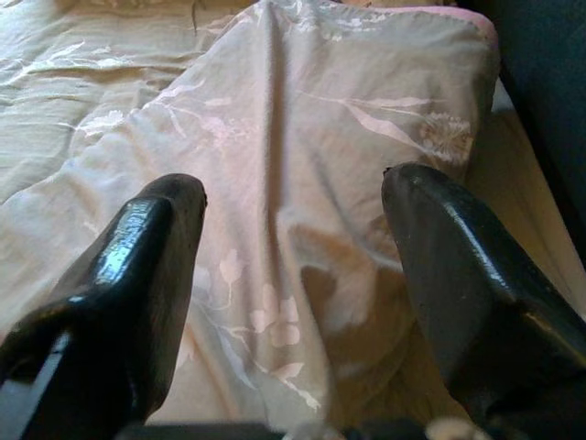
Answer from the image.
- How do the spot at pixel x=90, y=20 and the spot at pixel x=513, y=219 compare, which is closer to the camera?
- The spot at pixel x=513, y=219
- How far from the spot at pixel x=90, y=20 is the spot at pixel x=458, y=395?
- 892 mm
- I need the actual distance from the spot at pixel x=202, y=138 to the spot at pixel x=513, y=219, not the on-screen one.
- 357 mm
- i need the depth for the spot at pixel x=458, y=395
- 70 mm
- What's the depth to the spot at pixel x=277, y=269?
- 239 mm
